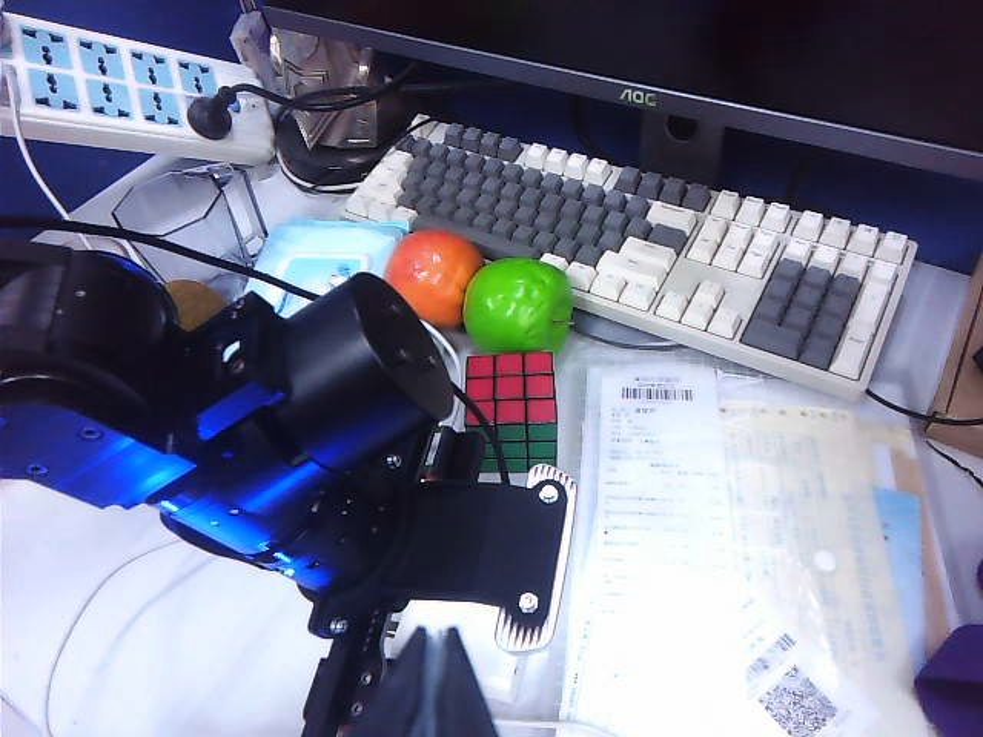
Project the fingertip-to-orange at 435,272 vector onto the approach axis: how long is it? In inches, please. Answer: Around 15.9 in
